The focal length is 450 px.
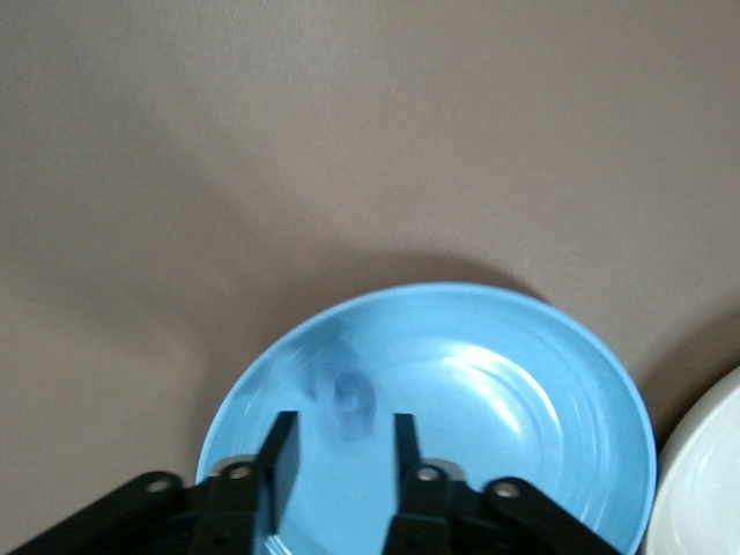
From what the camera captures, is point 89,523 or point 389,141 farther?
point 389,141

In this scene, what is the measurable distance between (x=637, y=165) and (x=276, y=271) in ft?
0.525

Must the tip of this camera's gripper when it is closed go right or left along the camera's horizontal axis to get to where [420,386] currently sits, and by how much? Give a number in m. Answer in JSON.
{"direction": "right", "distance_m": 0.031}

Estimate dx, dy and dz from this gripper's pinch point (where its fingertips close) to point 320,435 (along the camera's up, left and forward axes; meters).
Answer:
(-0.007, 0.013, 0.038)

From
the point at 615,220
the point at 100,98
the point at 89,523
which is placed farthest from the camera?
the point at 615,220

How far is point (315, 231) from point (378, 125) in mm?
50

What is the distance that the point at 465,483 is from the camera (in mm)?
123

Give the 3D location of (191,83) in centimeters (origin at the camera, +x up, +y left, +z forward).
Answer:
(7.6, 7.0, 17.1)

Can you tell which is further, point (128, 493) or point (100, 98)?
point (100, 98)

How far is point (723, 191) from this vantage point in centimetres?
19.5

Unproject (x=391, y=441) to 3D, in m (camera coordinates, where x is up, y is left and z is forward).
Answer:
(-0.073, -0.008, 0.205)

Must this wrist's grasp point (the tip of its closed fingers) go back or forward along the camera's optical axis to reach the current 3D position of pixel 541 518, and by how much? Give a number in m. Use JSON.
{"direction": "back", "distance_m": 0.066}

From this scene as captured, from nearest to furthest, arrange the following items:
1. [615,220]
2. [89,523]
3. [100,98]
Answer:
[89,523] → [100,98] → [615,220]

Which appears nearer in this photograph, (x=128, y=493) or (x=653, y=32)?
(x=128, y=493)

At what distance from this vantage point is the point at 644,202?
0.193m

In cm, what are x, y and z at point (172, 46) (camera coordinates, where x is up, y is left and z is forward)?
(8.9, 7.6, 16.8)

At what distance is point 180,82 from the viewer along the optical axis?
6.73 inches

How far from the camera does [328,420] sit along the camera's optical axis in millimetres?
200

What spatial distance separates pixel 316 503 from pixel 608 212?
0.187 m

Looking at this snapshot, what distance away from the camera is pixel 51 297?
0.186m

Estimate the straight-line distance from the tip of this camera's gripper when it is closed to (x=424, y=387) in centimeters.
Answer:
5.2

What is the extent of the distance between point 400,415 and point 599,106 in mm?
148

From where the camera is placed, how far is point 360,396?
7.65 inches

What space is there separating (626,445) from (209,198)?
0.207 metres

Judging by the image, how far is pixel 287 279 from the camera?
19.1 centimetres

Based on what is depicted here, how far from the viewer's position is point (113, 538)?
0.303 feet
